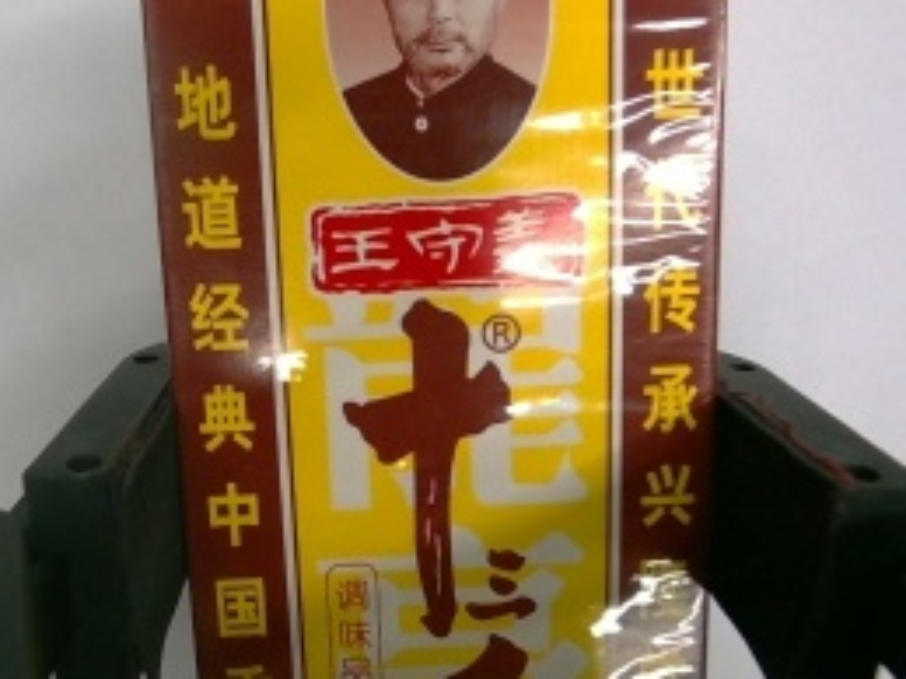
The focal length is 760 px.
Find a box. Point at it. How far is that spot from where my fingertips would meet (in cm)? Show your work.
Where the fingertips would meet: at (425, 400), depth ~ 11.4 cm
Box: at (435, 96), depth ~ 7.1 cm
Ahead = object depth - fingertip depth = 7.1 - 11.4 = -4.3 cm
Right of the fingertips ~ -0.3 cm
Down from the fingertips ~ -3.1 cm
Distance = sqrt(ahead**2 + right**2 + down**2) = sqrt((-4.3)**2 + (-0.3)**2 + (-3.1)**2) = 5.3 cm
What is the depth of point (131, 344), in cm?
13.6
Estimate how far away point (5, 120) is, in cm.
13.9
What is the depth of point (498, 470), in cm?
7.8
